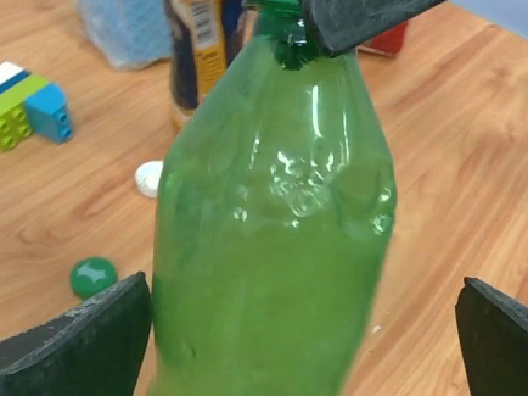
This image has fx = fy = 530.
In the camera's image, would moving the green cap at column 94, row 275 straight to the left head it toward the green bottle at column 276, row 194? no
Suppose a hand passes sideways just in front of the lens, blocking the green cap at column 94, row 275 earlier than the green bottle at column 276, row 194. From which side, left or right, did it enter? left
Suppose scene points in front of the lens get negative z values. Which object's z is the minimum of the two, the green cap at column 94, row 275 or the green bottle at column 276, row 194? the green cap
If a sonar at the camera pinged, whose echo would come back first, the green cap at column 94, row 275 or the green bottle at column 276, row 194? the green bottle
